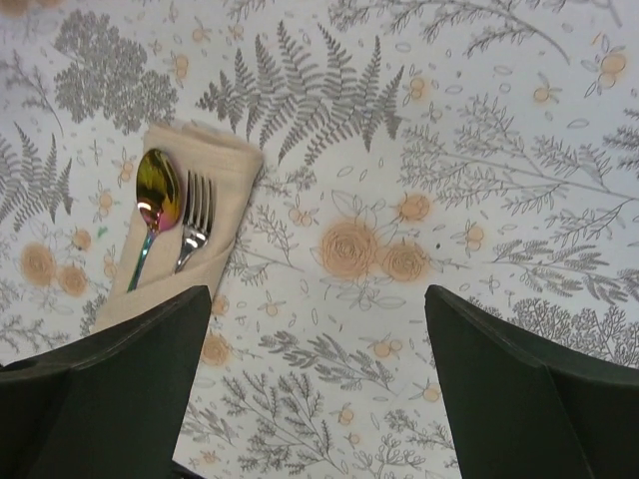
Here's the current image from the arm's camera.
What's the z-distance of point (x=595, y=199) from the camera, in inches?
9.7 in

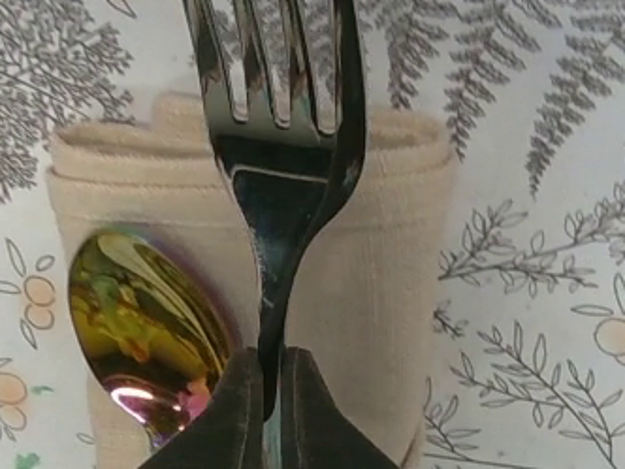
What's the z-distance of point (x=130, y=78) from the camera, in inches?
7.1 in

